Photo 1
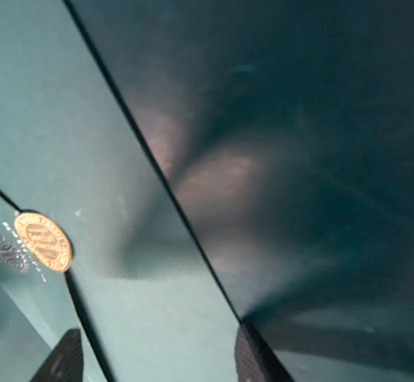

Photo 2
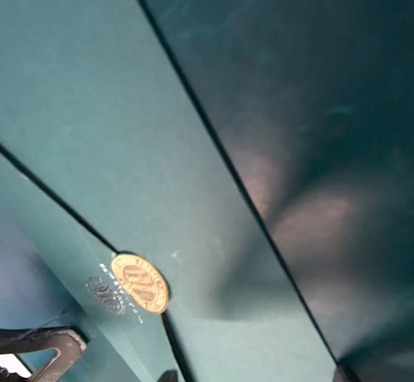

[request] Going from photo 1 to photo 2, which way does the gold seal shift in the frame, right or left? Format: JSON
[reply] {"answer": "right"}
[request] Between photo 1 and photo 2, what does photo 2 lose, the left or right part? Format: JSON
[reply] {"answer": "right"}
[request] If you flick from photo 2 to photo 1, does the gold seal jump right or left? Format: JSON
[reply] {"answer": "left"}
